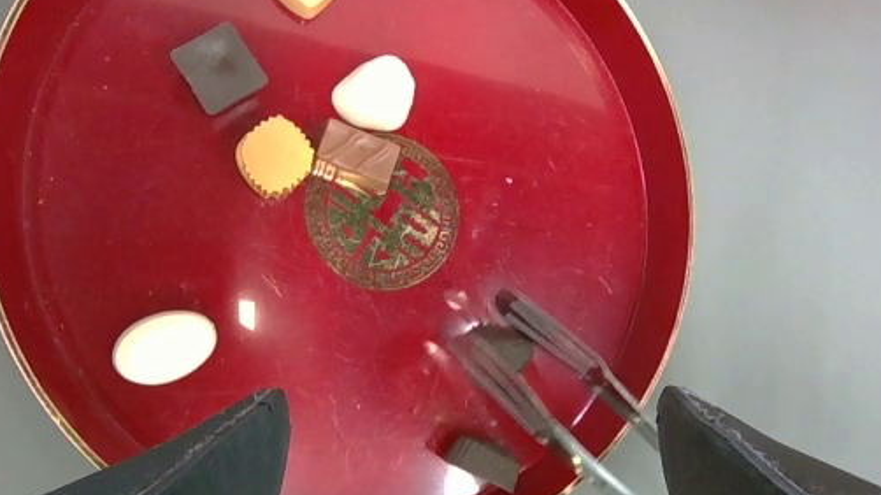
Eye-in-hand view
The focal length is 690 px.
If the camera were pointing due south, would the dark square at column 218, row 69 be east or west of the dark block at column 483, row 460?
East.

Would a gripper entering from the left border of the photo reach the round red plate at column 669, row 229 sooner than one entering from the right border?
No.

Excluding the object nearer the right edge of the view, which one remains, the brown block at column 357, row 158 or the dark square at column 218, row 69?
The dark square.

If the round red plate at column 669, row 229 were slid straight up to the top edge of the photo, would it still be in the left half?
No.

